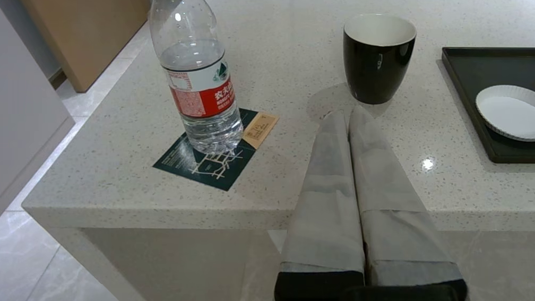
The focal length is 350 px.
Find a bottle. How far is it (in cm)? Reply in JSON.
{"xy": [188, 46], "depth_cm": 30.9}
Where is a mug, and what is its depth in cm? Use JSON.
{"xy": [379, 35], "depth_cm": 47.0}
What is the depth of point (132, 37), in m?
2.241
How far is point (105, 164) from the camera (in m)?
0.387
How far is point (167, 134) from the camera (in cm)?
42.2
